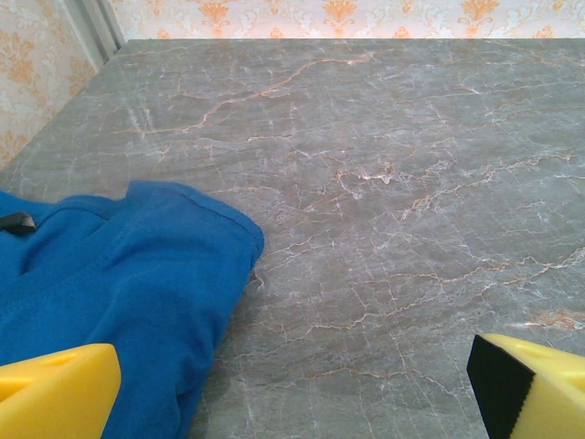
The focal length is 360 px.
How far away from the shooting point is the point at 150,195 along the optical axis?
0.658ft

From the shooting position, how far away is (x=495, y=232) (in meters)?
0.209

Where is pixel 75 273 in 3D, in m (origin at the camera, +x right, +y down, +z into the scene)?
(-0.104, 0.026, 0.175)

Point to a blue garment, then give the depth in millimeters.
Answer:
(120, 275), 171 millimeters

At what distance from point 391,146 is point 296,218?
0.315 feet

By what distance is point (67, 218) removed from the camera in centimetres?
20.3

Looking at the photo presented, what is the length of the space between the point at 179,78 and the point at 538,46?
35.3 centimetres

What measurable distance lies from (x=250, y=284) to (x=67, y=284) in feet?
0.294

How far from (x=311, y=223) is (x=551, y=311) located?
133 millimetres

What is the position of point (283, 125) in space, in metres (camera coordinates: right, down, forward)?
(-0.003, -0.077, 0.292)

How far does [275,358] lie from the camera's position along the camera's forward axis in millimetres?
172

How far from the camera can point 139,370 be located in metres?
0.143

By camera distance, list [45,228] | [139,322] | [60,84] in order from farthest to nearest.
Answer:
[60,84], [45,228], [139,322]

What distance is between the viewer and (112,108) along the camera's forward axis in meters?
0.331

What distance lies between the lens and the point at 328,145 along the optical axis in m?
0.271

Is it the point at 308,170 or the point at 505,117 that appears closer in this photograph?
the point at 308,170

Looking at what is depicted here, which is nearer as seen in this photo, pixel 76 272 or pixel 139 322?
pixel 139 322

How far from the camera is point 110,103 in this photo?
1.102ft
